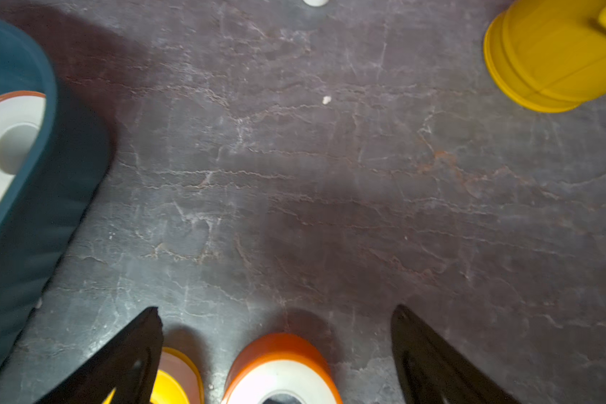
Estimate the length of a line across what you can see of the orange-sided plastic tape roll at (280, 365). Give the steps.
Physical span ≈ 5.8 cm
Opposite edges: (230, 368), (328, 368)
Apparent span = 328 - 230 = 98 px
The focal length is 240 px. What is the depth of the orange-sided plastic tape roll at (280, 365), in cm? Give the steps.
Distance = focal length × physical span / apparent span = 240 × 5.8 / 98 = 14.2 cm
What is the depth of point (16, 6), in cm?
19.9
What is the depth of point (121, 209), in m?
0.171
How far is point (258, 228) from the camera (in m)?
0.171
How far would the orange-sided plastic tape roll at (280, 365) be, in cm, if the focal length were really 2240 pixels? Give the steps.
Distance = focal length × physical span / apparent span = 2240 × 5.8 / 98 = 132.6 cm
